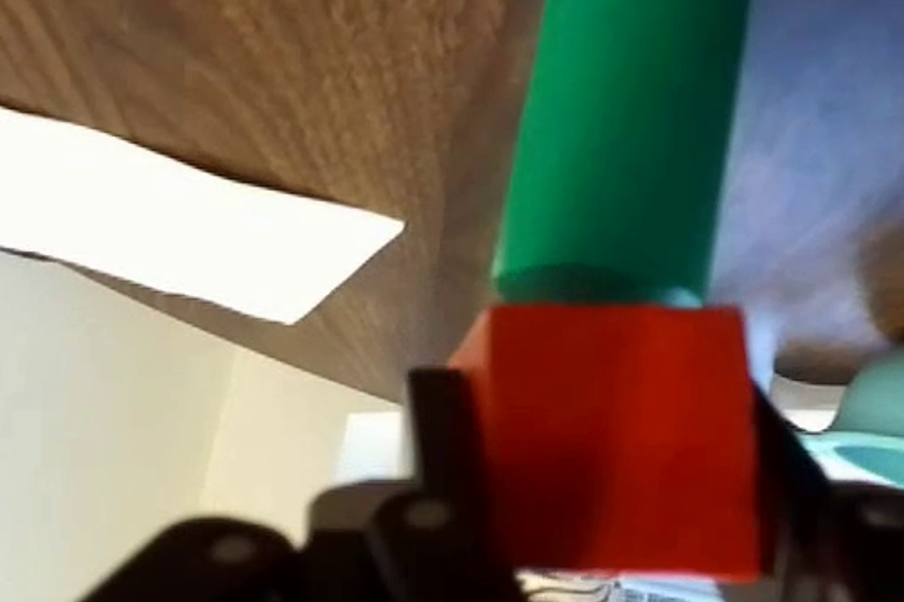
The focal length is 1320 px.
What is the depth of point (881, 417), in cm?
33.1
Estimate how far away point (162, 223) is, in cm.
37.8
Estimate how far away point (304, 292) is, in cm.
41.8
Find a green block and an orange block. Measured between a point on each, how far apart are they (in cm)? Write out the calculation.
Green block: at (638, 76), depth ≈ 17.4 cm
Orange block: at (619, 439), depth ≈ 14.3 cm
Difference across the image ≈ 4.6 cm
Depth difference = 17.4 - 14.3 = 3.1 cm
Distance = √(difference across the image² + depth difference²) = √(4.6² + 3.1²) = 5.5 cm
